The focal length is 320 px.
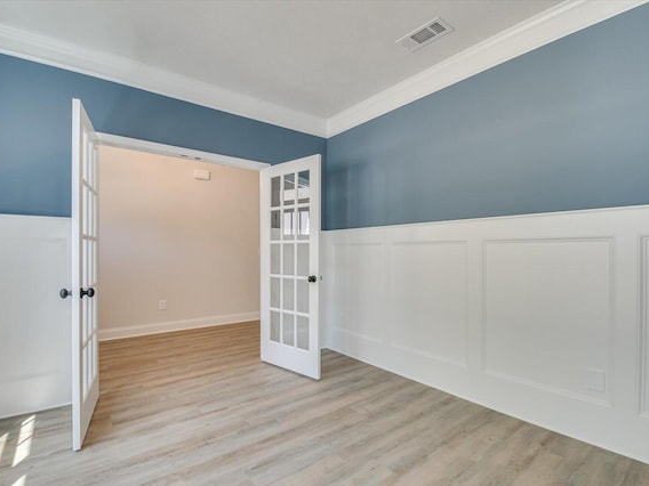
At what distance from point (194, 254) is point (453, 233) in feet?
12.7

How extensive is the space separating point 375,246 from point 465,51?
1871 mm

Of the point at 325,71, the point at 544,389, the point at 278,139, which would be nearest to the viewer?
the point at 544,389

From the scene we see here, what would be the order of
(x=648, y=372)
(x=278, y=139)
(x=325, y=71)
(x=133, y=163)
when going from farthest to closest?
(x=133, y=163), (x=278, y=139), (x=325, y=71), (x=648, y=372)

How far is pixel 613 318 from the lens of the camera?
1.97 meters

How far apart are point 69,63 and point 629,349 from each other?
4.33 metres

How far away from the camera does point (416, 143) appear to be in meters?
3.05

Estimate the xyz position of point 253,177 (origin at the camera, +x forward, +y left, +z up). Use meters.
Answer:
(5.61, 1.28, 1.17)

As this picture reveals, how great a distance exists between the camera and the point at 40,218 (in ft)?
7.60

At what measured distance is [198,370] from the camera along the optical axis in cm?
312

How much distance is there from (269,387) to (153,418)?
910 mm

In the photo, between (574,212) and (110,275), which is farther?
(110,275)

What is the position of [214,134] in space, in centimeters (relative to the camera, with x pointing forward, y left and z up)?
(316, 112, 110)

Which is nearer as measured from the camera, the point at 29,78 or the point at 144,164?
the point at 29,78

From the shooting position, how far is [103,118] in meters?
2.59

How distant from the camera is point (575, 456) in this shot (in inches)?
74.1

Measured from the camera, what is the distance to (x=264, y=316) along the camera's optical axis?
343 centimetres

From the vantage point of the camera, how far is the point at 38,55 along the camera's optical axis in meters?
2.32

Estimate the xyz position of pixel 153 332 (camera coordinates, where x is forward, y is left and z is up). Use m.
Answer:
(4.47, 2.46, -1.29)

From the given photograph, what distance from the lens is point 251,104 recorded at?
336 centimetres

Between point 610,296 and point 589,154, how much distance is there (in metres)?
0.89

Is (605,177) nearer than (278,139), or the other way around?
(605,177)

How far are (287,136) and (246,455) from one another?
3106 millimetres
